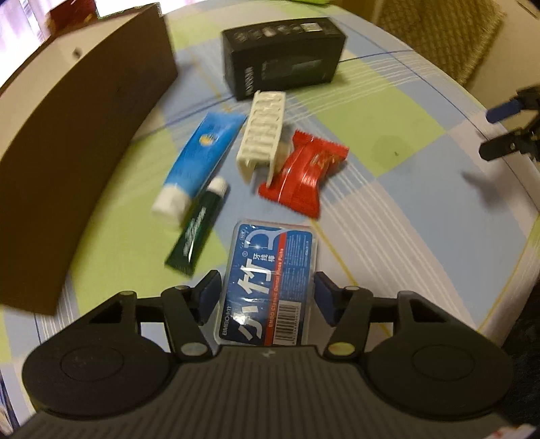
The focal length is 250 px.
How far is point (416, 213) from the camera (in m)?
0.198
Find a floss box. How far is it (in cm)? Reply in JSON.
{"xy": [270, 287], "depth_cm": 13.6}
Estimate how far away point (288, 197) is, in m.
0.193
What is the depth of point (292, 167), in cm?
19.1
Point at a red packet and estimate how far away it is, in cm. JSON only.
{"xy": [305, 172], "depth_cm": 18.8}
